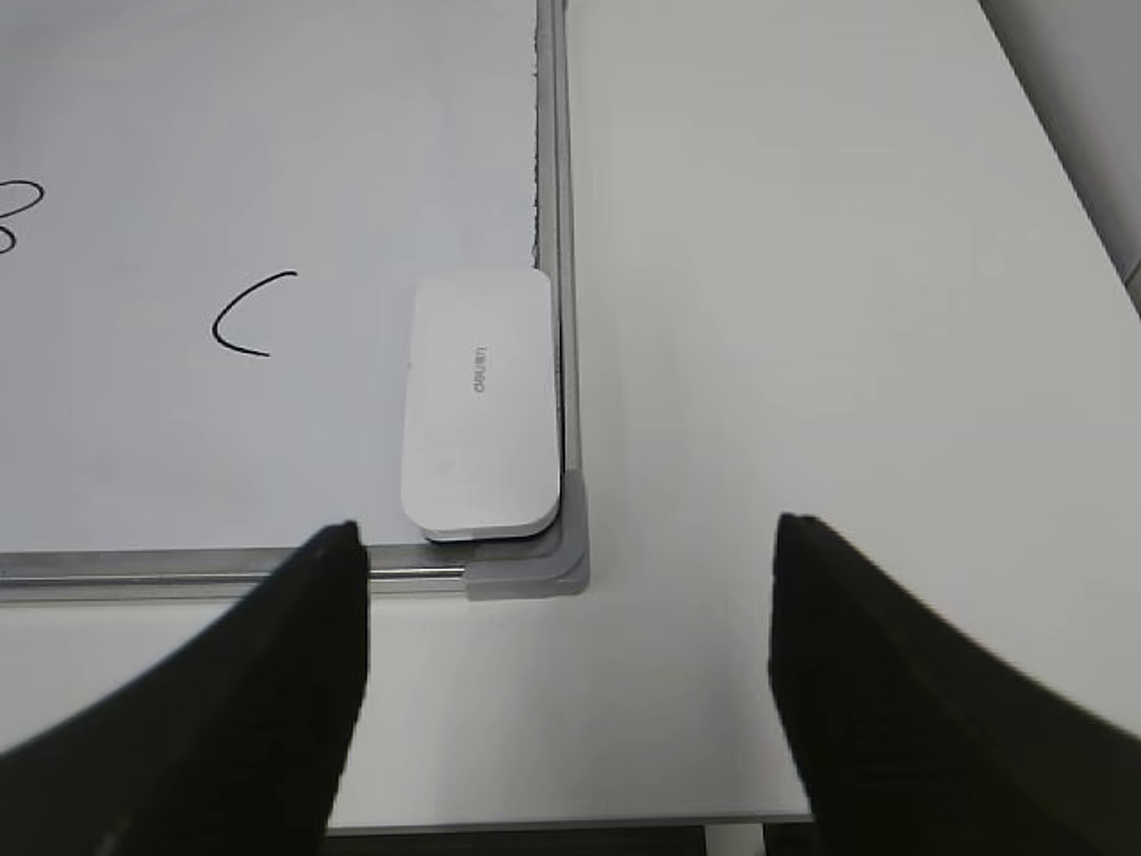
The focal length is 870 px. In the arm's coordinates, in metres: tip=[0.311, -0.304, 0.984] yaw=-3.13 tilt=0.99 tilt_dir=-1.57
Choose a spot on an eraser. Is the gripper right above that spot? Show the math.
Eraser: pixel (478, 407)
Spot straight below the gripper: (552, 810)
Offset right in the image: about -0.031 m
Offset up in the image: about 0.158 m
Image right, in the arm's axes = (cos(yaw), sin(yaw)) = (cos(-3.13), sin(-3.13)) = (-1.000, -0.012)
Image up, in the arm's axes = (-sin(yaw), cos(yaw)) = (0.012, -1.000)
Move = offset right * image right + offset up * image up = -0.031 * (-1.000, -0.012) + 0.158 * (0.012, -1.000) = (0.033, -0.158) m
Goal = tip + move = (0.311, -0.304) + (0.033, -0.158) = (0.344, -0.462) m
Length of the move = sqrt(0.033^2 + (-0.158)^2) = 0.161 m
Lined up (within 0.02 m)? 0.161 >= 0.02, so no
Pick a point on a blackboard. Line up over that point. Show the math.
Blackboard: pixel (266, 179)
Spot straight below the gripper: (552, 810)
Offset right in the image: about -0.159 m
Offset up in the image: about 0.331 m
Image right, in the arm's axes = (cos(yaw), sin(yaw)) = (cos(-3.13), sin(-3.13)) = (-1.000, -0.012)
Image up, in the arm's axes = (-sin(yaw), cos(yaw)) = (0.012, -1.000)
Move = offset right * image right + offset up * image up = -0.159 * (-1.000, -0.012) + 0.331 * (0.012, -1.000) = (0.163, -0.329) m
Goal = tip + move = (0.311, -0.304) + (0.163, -0.329) = (0.474, -0.633) m
Length of the move = sqrt(0.163^2 + (-0.329)^2) = 0.367 m
Lined up before moving (within 0.02 m)? 0.367 >= 0.02, so no
